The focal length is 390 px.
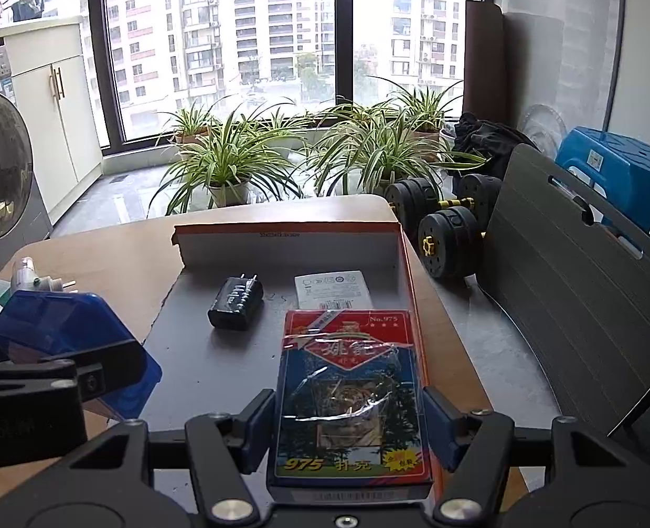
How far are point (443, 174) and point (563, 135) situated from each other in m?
0.497

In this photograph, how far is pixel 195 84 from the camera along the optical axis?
1.738 meters

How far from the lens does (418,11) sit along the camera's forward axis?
62.23 inches

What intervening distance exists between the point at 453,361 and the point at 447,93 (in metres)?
1.749

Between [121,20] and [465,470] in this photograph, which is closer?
[465,470]

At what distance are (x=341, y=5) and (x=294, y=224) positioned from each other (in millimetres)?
1665

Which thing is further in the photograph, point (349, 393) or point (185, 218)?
point (185, 218)

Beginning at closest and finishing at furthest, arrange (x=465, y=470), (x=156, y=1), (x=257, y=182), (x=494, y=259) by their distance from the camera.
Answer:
(x=465, y=470), (x=494, y=259), (x=257, y=182), (x=156, y=1)

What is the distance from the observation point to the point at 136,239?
1.545ft

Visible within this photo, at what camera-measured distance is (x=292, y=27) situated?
1.624m

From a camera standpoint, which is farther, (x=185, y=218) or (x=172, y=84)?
(x=172, y=84)

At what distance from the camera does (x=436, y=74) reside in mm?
1760

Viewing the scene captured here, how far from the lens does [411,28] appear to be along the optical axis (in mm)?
1631

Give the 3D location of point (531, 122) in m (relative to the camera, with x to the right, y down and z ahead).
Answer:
(0.832, -0.604, 1.381)

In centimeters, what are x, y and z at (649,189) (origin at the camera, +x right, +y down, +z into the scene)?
(55.2, -14.8, 49.5)

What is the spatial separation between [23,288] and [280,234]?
28.3 cm

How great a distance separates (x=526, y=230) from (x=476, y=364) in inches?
12.20

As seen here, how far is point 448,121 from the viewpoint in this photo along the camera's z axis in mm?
1549

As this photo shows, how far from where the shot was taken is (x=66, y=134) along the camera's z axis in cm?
142.7

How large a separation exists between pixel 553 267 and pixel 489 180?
0.503m

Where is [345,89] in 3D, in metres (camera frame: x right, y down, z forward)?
(0.090, -0.858, 1.788)

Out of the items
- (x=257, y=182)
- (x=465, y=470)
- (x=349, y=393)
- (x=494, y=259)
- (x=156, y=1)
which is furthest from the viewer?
(x=156, y=1)

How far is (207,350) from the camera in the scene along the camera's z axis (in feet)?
0.997
